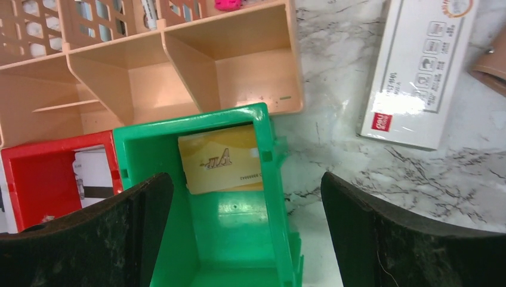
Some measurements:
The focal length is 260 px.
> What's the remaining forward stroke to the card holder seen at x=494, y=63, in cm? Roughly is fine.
8 cm
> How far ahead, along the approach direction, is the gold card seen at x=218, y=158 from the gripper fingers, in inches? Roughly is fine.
3 in
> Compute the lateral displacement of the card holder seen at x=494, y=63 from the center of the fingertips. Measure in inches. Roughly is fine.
right by 7 in
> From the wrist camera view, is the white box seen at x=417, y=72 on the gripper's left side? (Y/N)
N
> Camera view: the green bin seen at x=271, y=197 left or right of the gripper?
right
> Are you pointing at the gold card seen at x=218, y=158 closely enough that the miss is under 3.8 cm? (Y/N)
N
